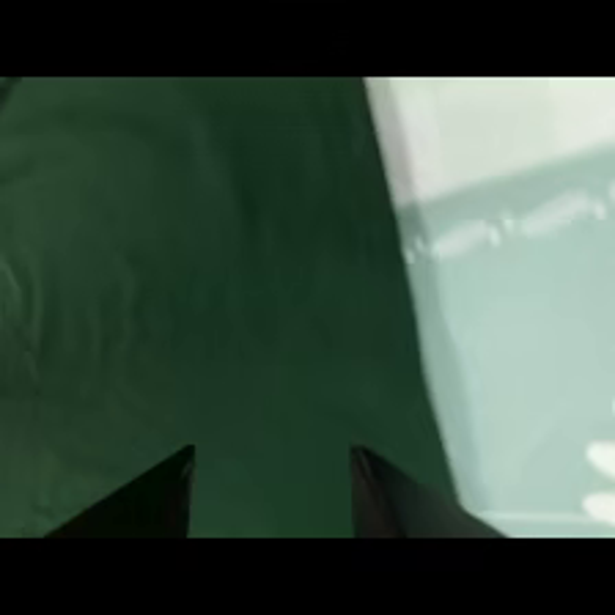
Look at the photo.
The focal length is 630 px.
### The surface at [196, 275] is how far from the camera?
about 34.3 cm

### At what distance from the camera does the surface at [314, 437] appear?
about 31.6 cm

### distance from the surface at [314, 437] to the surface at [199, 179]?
about 14.5 cm

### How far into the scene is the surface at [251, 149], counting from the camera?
about 29.6 cm

